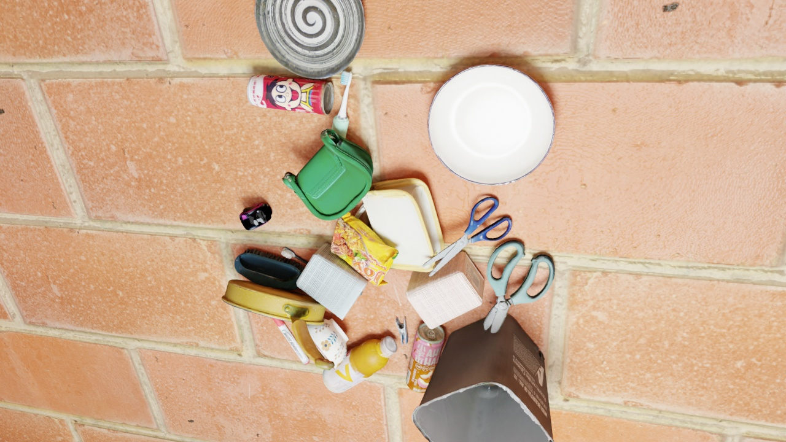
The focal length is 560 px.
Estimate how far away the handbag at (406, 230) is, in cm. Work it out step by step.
Opposite edges: (402, 178), (402, 270)
True span across the view ≈ 16.2 cm
Span in pixels = 270 - 178 = 92 px
Depth = focal length · true span / span in pixels = 560 · 16.2 / 92 = 98.6 cm
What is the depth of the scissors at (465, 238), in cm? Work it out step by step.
Opposite edges: (429, 275), (511, 218)
True span across the view ≈ 16.7 cm
Span in pixels = √((511 - 429)² + (275 - 218)²) = 100 px
Depth = focal length · true span / span in pixels = 560 · 16.7 / 100 = 93.5 cm
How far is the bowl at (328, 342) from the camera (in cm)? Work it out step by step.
Opposite edges: (308, 324), (336, 366)
True span across the view ≈ 10.4 cm
Span in pixels = √((336 - 308)² + (366 - 324)²) = 50 px
Depth = focal length · true span / span in pixels = 560 · 10.4 / 50 = 116.5 cm
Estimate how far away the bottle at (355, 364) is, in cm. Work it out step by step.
Opposite edges: (325, 385), (395, 340)
True span across the view ≈ 17.2 cm
Span in pixels = √((395 - 325)² + (385 - 340)²) = 83 px
Depth = focal length · true span / span in pixels = 560 · 17.2 / 83 = 116.0 cm
